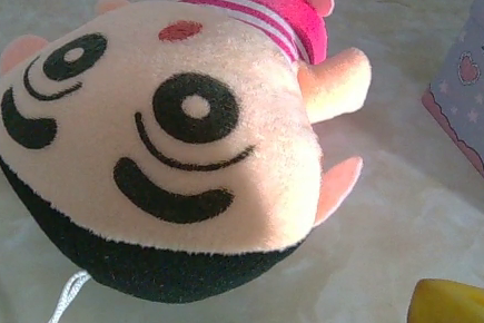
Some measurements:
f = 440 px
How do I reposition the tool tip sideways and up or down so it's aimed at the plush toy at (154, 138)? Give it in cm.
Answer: Left by 1.0 centimetres, up by 2.1 centimetres.
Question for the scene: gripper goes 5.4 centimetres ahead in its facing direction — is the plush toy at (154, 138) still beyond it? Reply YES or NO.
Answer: NO.
